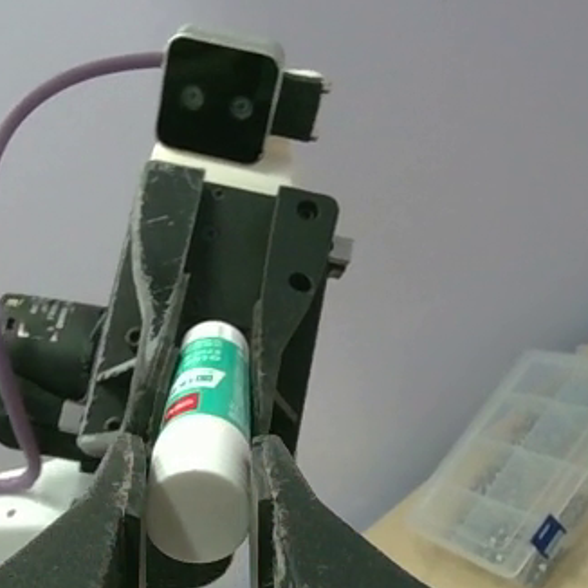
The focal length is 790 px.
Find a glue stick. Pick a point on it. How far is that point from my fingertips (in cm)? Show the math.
Where the fingertips would meet: at (201, 506), depth ≈ 14.8 cm
Glue stick: at (199, 460), depth ≈ 13.5 cm
Ahead = object depth − fingertip depth = 13.5 − 14.8 = -1.3 cm
Right of the fingertips ≈ 0.0 cm
Down from the fingertips ≈ -1.0 cm
Total distance = √(ahead² + right² + down²) = √((-1.3)² + 0.0² + (-1.0)²) = 1.6 cm
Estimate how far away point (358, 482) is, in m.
0.818
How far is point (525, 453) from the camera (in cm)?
63.4
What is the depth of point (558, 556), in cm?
58.4
